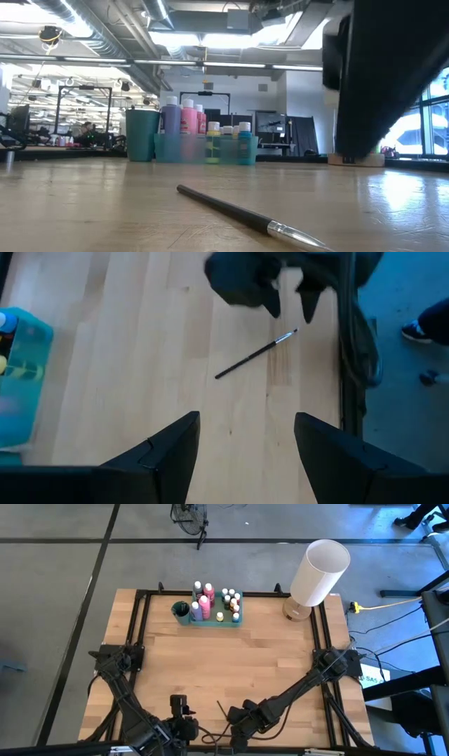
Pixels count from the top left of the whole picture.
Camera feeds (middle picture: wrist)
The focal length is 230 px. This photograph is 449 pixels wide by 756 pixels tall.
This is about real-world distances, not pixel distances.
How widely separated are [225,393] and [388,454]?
0.961 ft

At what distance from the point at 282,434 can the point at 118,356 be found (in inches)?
12.31

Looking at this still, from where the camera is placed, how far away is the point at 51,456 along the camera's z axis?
41.3 centimetres

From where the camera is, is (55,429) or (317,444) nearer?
(317,444)

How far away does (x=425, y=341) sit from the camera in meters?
1.018

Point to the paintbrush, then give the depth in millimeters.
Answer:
(255, 355), 353 millimeters

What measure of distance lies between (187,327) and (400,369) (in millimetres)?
1059

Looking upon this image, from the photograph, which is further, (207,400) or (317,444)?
(207,400)

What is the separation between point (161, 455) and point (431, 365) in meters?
1.313

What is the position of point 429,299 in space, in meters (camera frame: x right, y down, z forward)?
(0.940, -0.362, 1.057)

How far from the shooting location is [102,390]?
41.4 cm

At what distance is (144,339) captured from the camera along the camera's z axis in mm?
414

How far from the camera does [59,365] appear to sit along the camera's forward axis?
45.2cm

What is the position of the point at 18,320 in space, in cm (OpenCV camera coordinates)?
(-36.7, -10.3, 41.4)

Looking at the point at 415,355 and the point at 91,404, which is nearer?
the point at 91,404

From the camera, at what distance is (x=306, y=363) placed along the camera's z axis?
334 mm

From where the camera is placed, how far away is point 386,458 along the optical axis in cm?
6.3

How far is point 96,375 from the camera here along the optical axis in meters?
0.425
